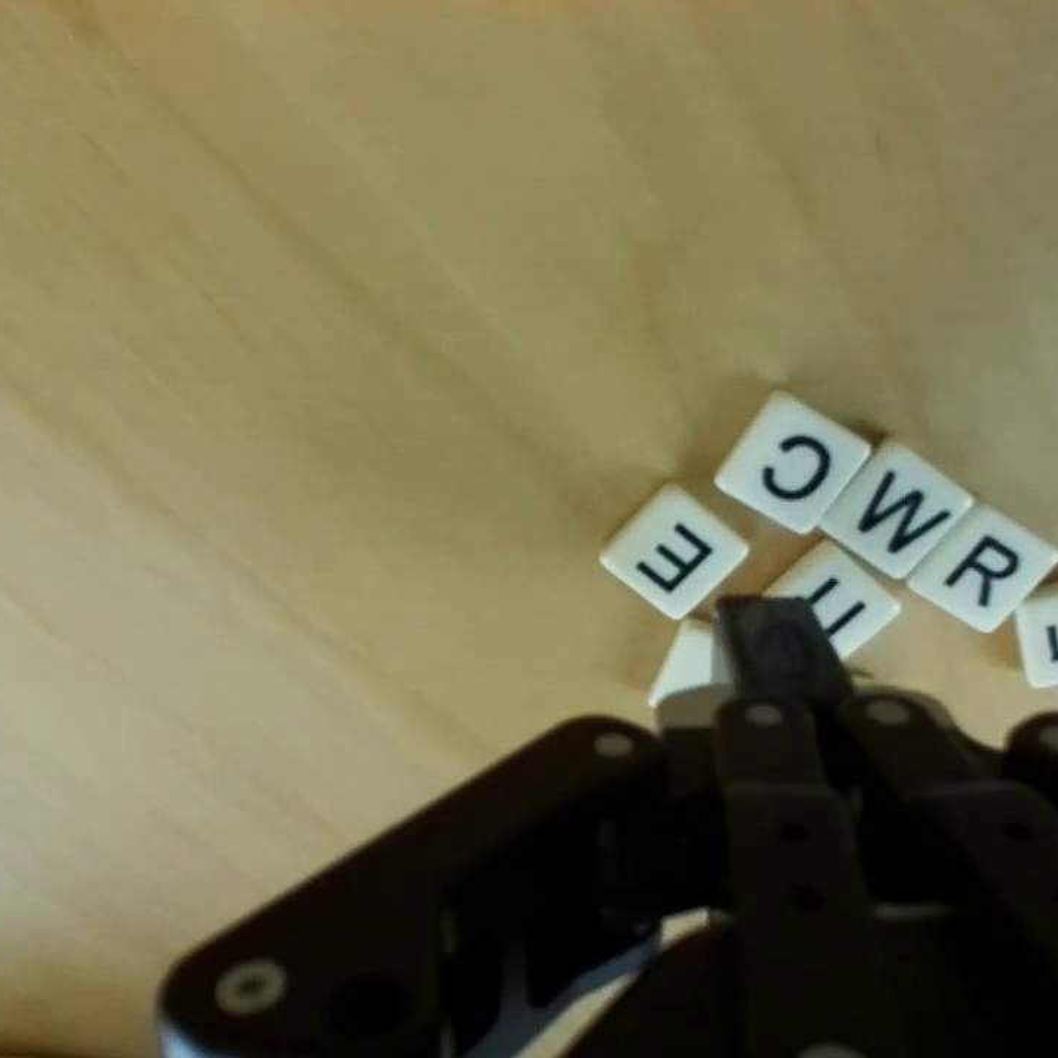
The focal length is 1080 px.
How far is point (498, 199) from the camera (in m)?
0.159
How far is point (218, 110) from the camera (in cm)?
15.4
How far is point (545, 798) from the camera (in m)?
0.110
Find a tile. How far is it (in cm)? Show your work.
Position in the image: (794, 460)
Endpoints: (761, 514), (823, 416)
Size in the image = sqrt((823 - 761)^2 + (514 - 416)^2) = 116 px
Physical size: about 1.9 cm
Distance = focal length * physical size / size in the image = 1080 * 1.9 / 116 = 17.7 cm
